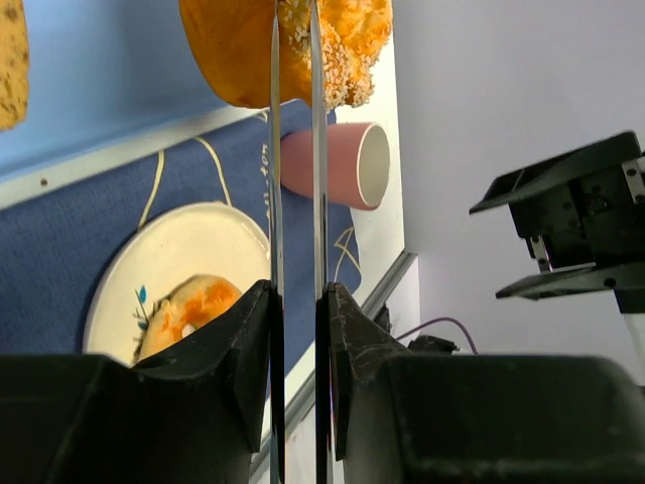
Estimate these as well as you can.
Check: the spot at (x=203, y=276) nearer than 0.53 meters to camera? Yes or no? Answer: yes
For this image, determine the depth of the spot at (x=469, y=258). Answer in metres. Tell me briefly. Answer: It's roughly 0.826 meters from the lens.
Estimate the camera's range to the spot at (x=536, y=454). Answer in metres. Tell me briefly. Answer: Roughly 0.029 meters from the viewpoint.
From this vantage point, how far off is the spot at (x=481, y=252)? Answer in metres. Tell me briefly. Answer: 0.806 meters from the camera.
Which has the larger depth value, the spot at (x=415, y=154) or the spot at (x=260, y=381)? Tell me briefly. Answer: The spot at (x=415, y=154), I'd say.
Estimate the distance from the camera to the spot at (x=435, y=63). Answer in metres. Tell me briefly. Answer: Estimated at 0.668 meters.
